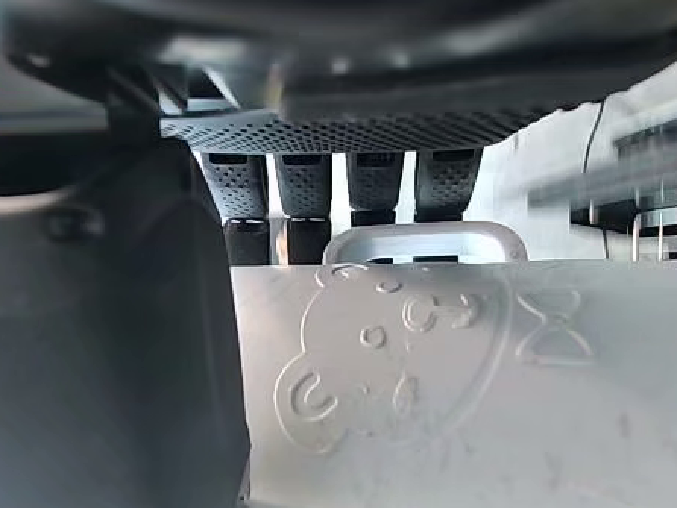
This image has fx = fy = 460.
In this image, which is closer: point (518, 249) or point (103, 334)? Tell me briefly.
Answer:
Going with point (103, 334).
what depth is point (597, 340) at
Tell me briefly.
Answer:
Roughly 81 millimetres from the viewpoint.
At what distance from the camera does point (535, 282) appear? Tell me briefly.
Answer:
Roughly 89 millimetres from the viewpoint.
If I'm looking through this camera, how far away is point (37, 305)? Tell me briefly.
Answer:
Close to 41 millimetres.
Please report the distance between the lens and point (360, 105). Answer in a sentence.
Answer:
It's about 58 millimetres away.
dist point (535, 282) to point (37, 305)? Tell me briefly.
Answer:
Somewhere around 80 millimetres.
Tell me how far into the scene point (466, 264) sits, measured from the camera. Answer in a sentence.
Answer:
The camera is 93 millimetres from point (466, 264).
